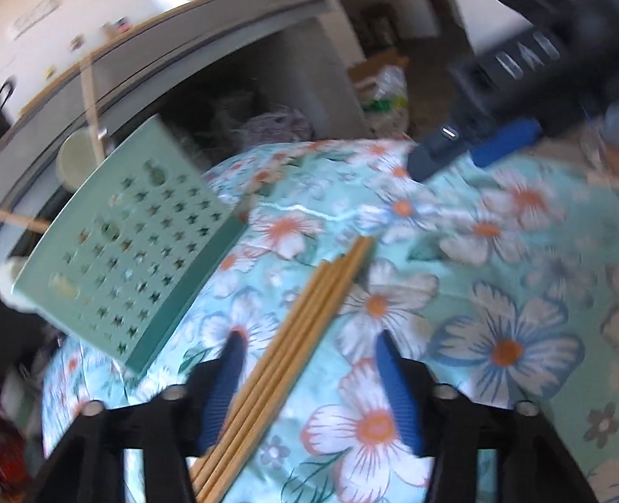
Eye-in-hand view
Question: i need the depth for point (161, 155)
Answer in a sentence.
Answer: From where the picture was taken, point (161, 155) is about 213 mm away.

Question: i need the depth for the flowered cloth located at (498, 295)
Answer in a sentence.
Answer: From where the picture was taken, the flowered cloth located at (498, 295) is about 127 mm away.

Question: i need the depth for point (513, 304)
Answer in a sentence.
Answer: From where the picture was taken, point (513, 304) is about 120 mm away.

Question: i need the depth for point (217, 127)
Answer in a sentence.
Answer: From where the picture was taken, point (217, 127) is about 688 mm away.

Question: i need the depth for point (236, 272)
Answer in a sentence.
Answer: From where the picture was taken, point (236, 272) is about 219 mm away.

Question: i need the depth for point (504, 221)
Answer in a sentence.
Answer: From where the picture was taken, point (504, 221) is about 162 mm away.

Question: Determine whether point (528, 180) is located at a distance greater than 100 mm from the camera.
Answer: Yes

